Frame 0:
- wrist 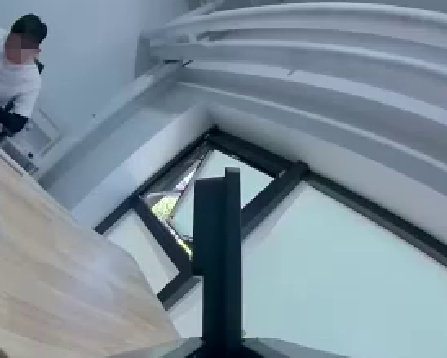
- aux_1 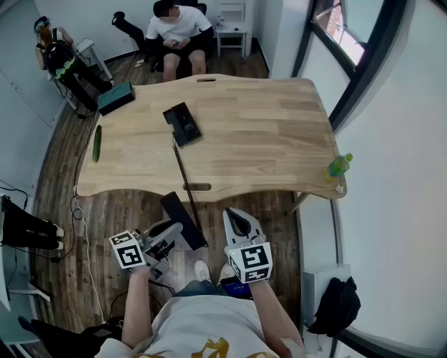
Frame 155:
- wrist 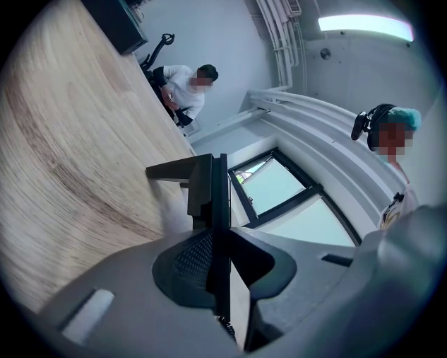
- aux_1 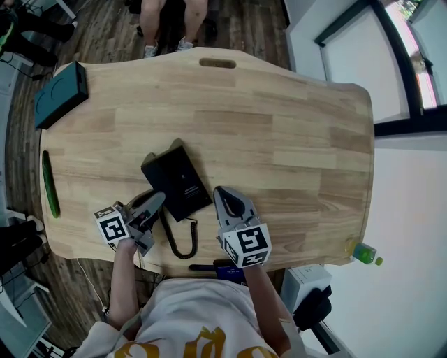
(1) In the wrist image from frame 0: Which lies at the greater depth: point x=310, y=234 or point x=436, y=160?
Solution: Point x=310, y=234.
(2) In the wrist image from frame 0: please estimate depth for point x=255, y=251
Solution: 1.27 m.
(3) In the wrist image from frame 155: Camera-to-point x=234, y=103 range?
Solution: 1.96 m.
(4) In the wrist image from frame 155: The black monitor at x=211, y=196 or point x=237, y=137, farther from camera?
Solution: Point x=237, y=137.
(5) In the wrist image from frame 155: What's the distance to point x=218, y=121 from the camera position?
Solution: 2.14 m.
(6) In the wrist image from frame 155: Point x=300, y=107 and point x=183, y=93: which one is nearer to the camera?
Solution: Point x=183, y=93.
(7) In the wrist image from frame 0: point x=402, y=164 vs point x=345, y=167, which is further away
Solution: Point x=345, y=167.
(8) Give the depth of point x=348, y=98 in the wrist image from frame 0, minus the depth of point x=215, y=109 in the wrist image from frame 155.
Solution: -0.74 m.
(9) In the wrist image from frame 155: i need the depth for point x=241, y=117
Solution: 1.77 m.
